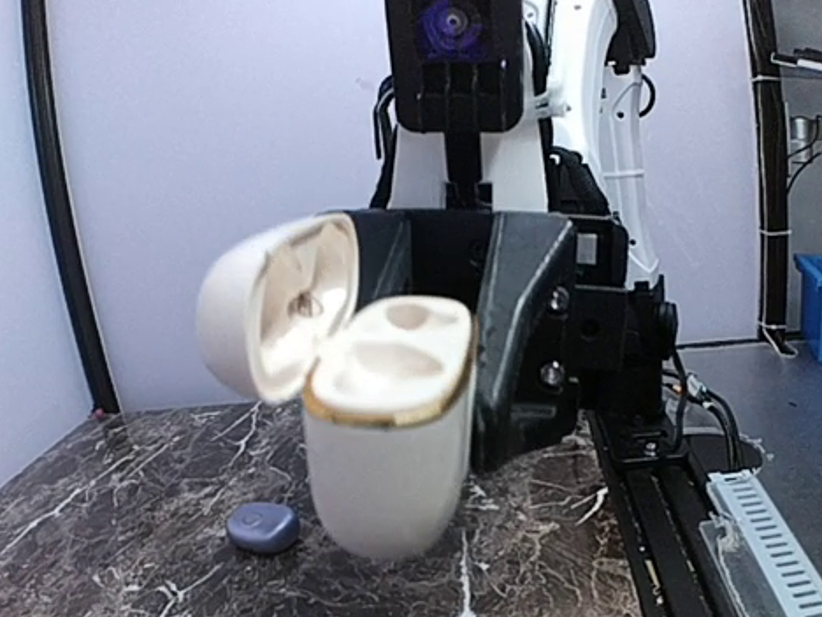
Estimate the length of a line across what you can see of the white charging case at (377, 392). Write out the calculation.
Physical size ≈ 4.7 cm
Edges: (262, 234), (458, 504)
Size in the image = sqrt((458 - 262)^2 + (504 - 234)^2) = 334 px
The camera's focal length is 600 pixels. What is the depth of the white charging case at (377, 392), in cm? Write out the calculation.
Distance from the camera = focal length * physical size / size in the image = 600 * 4.7 / 334 = 8.4 cm
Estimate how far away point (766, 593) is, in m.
0.330
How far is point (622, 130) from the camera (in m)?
0.440
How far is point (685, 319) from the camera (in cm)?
76.9
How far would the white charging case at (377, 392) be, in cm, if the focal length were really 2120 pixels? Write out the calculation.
Distance from the camera = focal length * physical size / size in the image = 2120 * 4.7 / 334 = 29.8 cm
